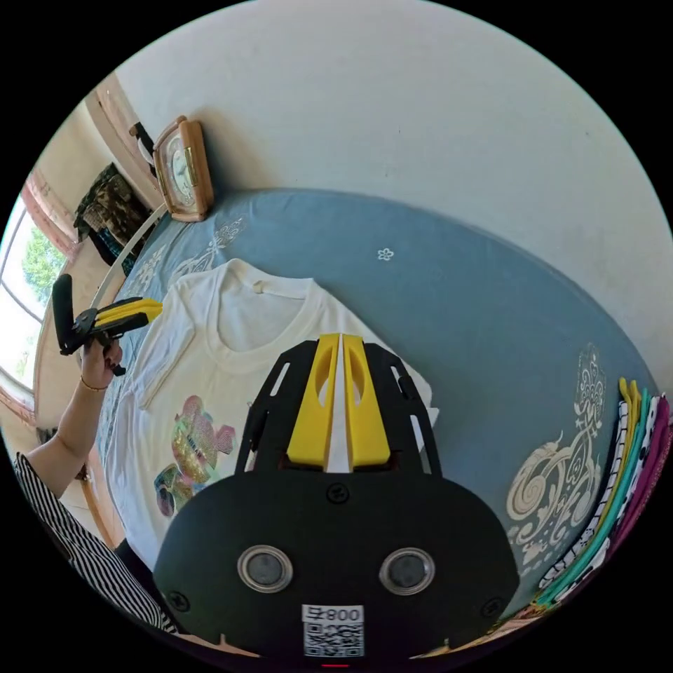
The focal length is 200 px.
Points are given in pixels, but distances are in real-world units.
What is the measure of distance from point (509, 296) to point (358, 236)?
0.852 ft

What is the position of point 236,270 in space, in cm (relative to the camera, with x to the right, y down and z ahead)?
(-19.0, -13.5, 33.0)

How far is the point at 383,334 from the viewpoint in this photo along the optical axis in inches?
9.56

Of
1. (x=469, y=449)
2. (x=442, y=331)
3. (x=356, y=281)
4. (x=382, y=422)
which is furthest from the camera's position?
(x=356, y=281)

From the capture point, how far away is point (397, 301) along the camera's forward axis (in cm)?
25.3

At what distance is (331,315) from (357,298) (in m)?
0.044

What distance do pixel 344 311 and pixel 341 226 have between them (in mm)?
183

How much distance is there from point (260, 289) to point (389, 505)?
33.0 cm

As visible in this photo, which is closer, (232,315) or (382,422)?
(382,422)

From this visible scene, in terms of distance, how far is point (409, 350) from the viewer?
22.9 cm

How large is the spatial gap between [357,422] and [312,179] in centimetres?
54.1

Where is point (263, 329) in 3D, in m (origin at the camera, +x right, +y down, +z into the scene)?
(-0.109, -0.021, 0.280)

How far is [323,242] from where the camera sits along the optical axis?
12.59 inches

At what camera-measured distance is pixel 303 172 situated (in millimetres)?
376

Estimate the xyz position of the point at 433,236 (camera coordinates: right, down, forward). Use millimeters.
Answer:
(159, -176, 278)

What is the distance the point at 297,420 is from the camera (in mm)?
70

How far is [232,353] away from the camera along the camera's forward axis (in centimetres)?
27.8

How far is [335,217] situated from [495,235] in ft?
1.006

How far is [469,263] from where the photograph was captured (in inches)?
9.81

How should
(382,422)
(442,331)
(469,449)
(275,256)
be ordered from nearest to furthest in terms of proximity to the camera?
(382,422), (469,449), (442,331), (275,256)

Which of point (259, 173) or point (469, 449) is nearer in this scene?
point (469, 449)

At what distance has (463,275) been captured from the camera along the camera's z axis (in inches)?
9.66

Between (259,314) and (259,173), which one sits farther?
(259,173)
